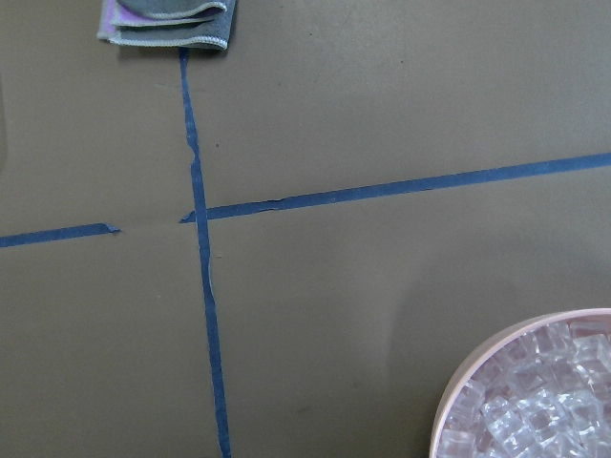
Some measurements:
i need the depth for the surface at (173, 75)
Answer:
I'd say 38.7 centimetres.
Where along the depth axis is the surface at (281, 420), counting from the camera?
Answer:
Roughly 36.5 centimetres from the viewpoint.
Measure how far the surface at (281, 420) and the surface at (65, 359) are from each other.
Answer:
Around 19.8 centimetres, point to point.
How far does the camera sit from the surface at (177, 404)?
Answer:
37.6 centimetres.
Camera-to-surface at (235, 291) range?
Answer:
Roughly 37.4 centimetres from the viewpoint.
